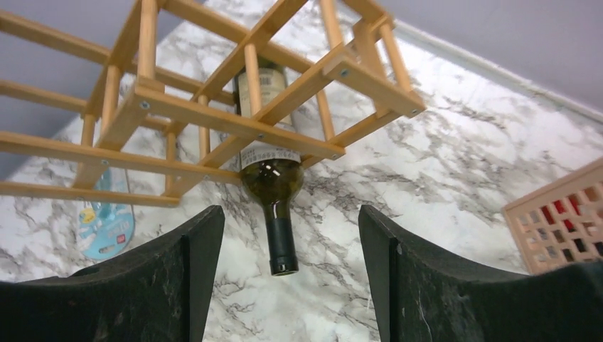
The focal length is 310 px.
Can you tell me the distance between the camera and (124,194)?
0.383 m

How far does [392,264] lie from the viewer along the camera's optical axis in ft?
0.312

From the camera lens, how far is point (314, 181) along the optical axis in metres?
0.443

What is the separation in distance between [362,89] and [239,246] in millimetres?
265

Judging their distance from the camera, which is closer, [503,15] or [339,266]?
[339,266]

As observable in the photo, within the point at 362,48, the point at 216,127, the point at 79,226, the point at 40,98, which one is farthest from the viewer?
the point at 79,226

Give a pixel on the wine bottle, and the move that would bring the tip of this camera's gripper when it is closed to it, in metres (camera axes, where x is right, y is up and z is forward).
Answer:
[273,185], offset (-0.027, 0.005, 0.188)

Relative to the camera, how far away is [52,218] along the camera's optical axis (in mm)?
439

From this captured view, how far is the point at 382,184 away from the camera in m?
0.437

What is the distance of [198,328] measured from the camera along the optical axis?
0.368ft

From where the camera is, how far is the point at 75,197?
1.171 ft

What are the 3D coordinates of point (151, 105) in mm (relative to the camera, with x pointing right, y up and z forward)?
(-116, 51, 233)

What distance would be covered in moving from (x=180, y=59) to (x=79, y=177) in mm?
290

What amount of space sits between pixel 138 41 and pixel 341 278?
1.155ft

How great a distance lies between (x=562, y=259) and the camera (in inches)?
13.07

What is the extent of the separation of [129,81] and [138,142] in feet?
0.418

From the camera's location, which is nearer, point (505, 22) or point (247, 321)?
point (247, 321)

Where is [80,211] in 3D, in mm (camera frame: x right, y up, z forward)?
(-320, -56, 439)
